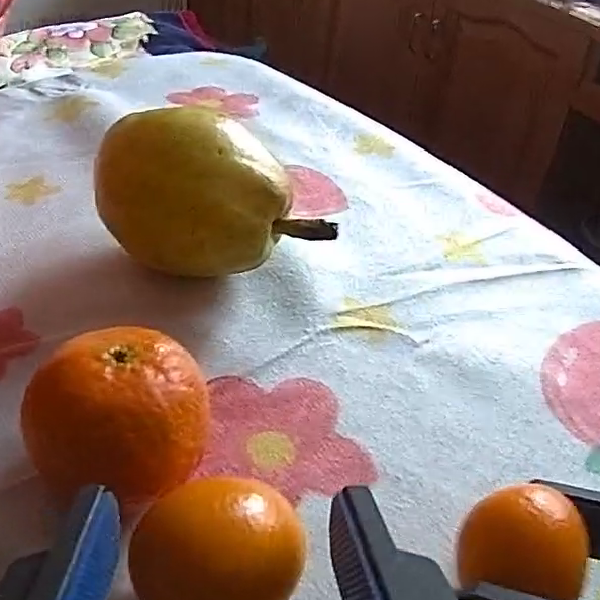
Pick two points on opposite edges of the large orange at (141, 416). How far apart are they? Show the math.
Actual size ≈ 4.3 cm
Edges: (23, 399), (208, 426)
Size in pixels = √((208 − 23)² + (426 − 399)²) = 187 px
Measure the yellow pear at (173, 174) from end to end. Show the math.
Actual size ≈ 6.6 cm
Edges: (122, 117), (255, 266)
Size in pixels = √((255 − 122)² + (266 − 117)²) = 200 px
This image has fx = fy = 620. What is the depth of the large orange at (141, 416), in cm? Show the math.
Distance = focal length × actual size ÷ size in pixels = 620 × 4.3 ÷ 187 = 14.3 cm
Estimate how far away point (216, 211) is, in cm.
18.8
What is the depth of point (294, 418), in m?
0.178
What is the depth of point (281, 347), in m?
0.198
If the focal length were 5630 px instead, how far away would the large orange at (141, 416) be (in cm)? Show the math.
Distance = focal length × actual size ÷ size in pixels = 5630 × 4.3 ÷ 187 = 129.5 cm
